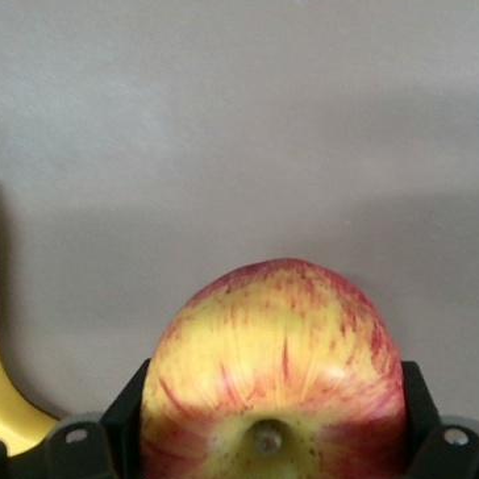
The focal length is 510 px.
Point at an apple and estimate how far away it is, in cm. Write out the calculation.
Location: (274, 394)
Edges: (144, 387), (402, 387)
Size in the image = 402 - 144 = 258 px
Real size ≈ 6.2 cm
Distance from the camera = focal length * real size / size in the image = 510 * 6.2 / 258 = 12.3 cm
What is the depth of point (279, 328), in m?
0.117
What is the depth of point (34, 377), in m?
0.324
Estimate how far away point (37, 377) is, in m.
0.324
